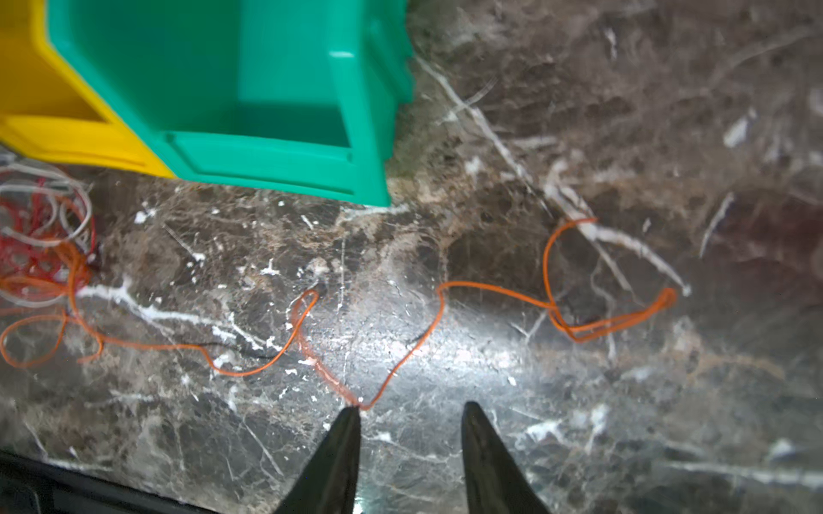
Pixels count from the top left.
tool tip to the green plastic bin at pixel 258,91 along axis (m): 0.130
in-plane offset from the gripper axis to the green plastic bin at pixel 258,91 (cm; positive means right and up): [-9.2, 9.3]
